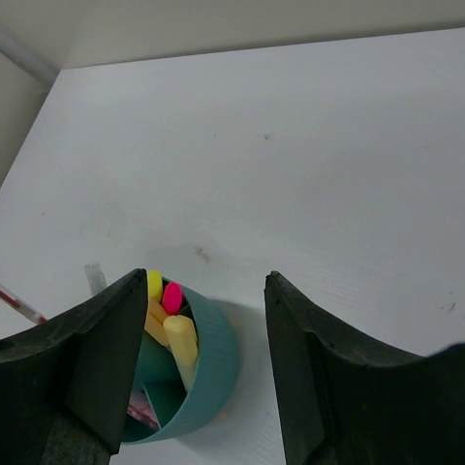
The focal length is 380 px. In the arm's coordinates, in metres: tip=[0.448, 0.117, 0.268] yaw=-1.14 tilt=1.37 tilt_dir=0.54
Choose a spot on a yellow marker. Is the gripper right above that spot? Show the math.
Yellow marker: pixel (179, 326)
Going straight down, the gripper lands at: (348, 358)
Error right in the image ≈ -0.100 m
Error up in the image ≈ 0.015 m
Image right, in the arm's axes = (cos(yaw), sin(yaw)) = (cos(-1.14), sin(-1.14)) = (0.418, -0.909)
Image up, in the arm's axes = (-sin(yaw), cos(yaw)) = (0.909, 0.418)
Move = error right × image right + error up × image up = -0.100 × (0.418, -0.909) + 0.015 × (0.909, 0.418) = (-0.028, 0.097) m
Goal = tip + move = (0.448, 0.117) + (-0.028, 0.097) = (0.420, 0.214) m
Length of the move = √((-0.028)² + 0.097²) = 0.101 m
Lined up (within 0.02 m)? 0.101 ≥ 0.02, so no
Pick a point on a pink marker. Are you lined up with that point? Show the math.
Pink marker: pixel (173, 294)
Going straight down, the gripper lands at: (348, 358)
Error right in the image ≈ -0.115 m
Error up in the image ≈ 0.046 m
Image right, in the arm's axes = (cos(yaw), sin(yaw)) = (cos(-1.14), sin(-1.14)) = (0.418, -0.909)
Image up, in the arm's axes = (-sin(yaw), cos(yaw)) = (0.909, 0.418)
Move = error right × image right + error up × image up = -0.115 × (0.418, -0.909) + 0.046 × (0.909, 0.418) = (-0.006, 0.124) m
Goal = tip + move = (0.448, 0.117) + (-0.006, 0.124) = (0.442, 0.241) m
Length of the move = √((-0.006)² + 0.124²) = 0.124 m
Lined up (within 0.02 m)? 0.124 ≥ 0.02, so no
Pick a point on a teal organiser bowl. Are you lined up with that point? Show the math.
Teal organiser bowl: pixel (182, 412)
Going straight down, the gripper lands at: (348, 358)
Error right in the image ≈ -0.117 m
Error up in the image ≈ -0.044 m
Image right, in the arm's axes = (cos(yaw), sin(yaw)) = (cos(-1.14), sin(-1.14)) = (0.418, -0.909)
Image up, in the arm's axes = (-sin(yaw), cos(yaw)) = (0.909, 0.418)
Move = error right × image right + error up × image up = -0.117 × (0.418, -0.909) + (-0.044) × (0.909, 0.418) = (-0.089, 0.088) m
Goal = tip + move = (0.448, 0.117) + (-0.089, 0.088) = (0.359, 0.205) m
Length of the move = √((-0.089)² + 0.088²) = 0.125 m
Lined up (within 0.02 m)? 0.125 ≥ 0.02, so no
